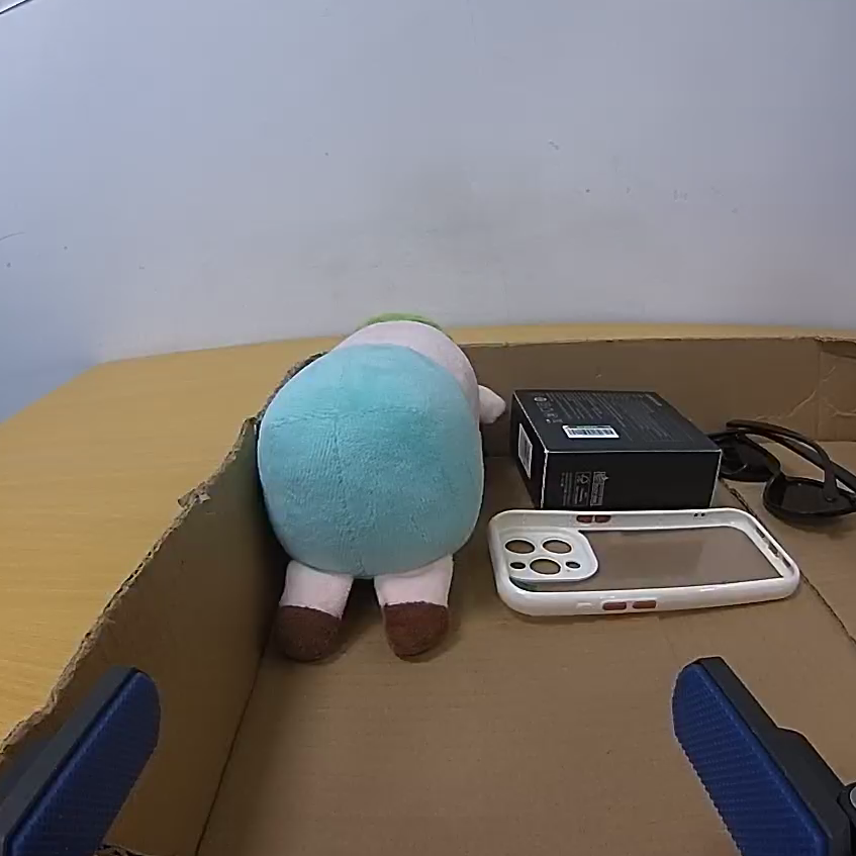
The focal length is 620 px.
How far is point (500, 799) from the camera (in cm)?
17.8
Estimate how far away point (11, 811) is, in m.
0.060
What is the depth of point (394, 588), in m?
0.252
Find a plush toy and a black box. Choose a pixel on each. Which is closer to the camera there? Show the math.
Plush toy: pixel (370, 465), depth ≈ 23.6 cm
Black box: pixel (583, 447), depth ≈ 31.3 cm
Comparison: 23.6 < 31.3
Closer: plush toy
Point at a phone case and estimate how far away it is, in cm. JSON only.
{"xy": [555, 561], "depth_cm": 29.0}
